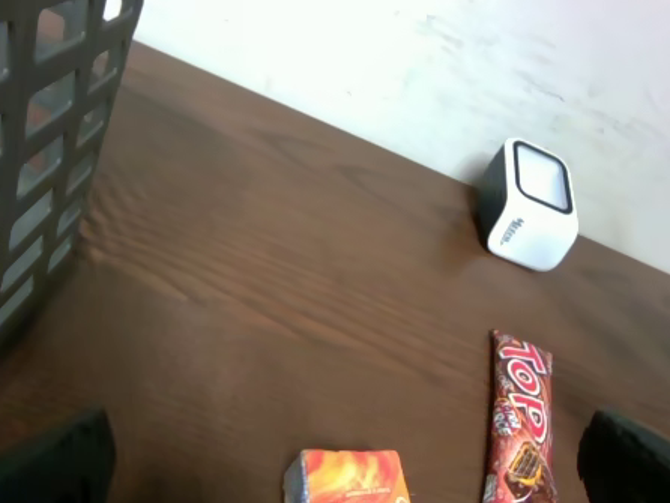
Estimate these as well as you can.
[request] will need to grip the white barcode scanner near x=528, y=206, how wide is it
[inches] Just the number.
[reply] 4.7
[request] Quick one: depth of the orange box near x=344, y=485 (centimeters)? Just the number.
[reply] 21.6
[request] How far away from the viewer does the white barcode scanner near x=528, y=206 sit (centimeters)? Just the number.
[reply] 47.2
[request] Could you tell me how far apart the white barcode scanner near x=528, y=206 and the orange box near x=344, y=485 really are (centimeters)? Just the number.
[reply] 34.9
